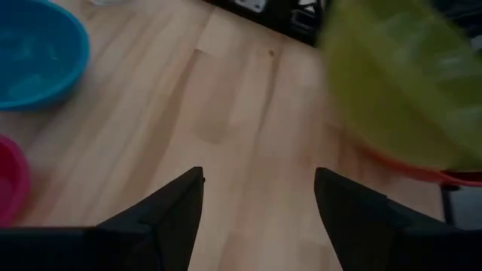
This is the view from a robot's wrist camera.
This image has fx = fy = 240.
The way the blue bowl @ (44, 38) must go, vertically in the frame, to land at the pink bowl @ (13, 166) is down.
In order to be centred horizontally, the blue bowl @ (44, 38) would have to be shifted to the right.
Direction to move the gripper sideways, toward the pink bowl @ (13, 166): left.
